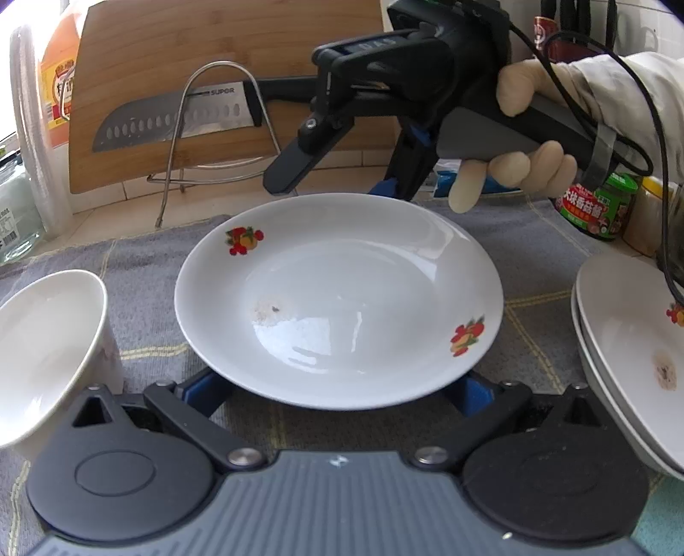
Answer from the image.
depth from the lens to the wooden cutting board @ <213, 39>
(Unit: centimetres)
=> roughly 23.2 centimetres
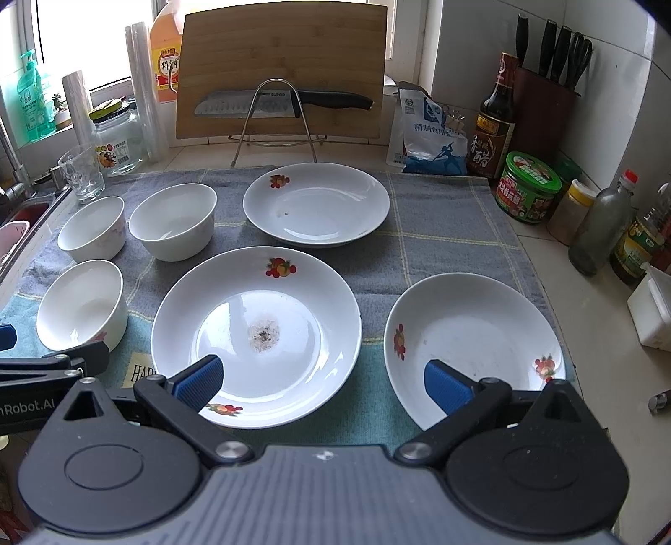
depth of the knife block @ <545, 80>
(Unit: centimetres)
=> roughly 32.7 centimetres
